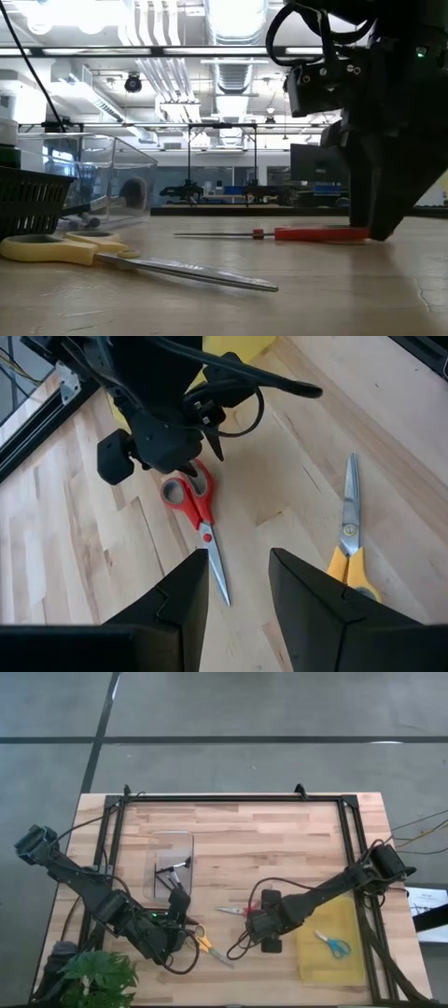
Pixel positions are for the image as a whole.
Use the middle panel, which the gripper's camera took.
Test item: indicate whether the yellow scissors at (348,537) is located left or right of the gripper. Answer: right
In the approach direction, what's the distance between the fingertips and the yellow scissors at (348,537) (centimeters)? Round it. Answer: ~16 cm
